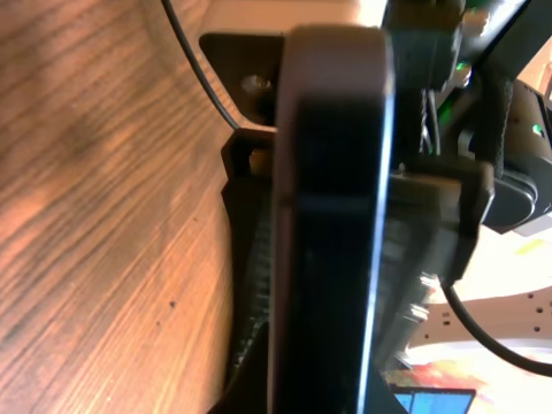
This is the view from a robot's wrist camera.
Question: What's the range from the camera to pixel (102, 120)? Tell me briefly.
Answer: About 18.1 centimeters.

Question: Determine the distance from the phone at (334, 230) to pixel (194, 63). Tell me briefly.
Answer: Somewhere around 21.8 centimeters.

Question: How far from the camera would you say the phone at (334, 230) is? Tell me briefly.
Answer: 4.8 centimeters from the camera.

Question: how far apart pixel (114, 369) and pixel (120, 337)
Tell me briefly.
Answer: I get 1.7 centimeters.

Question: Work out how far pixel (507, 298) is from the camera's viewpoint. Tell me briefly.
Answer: 36.4 centimeters.

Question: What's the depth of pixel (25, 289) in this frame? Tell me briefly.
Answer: 14.9 centimeters or so.

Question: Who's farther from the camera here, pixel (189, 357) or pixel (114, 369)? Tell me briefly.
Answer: That would be pixel (189, 357).

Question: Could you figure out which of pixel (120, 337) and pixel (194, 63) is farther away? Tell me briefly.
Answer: Pixel (194, 63) lies farther out.

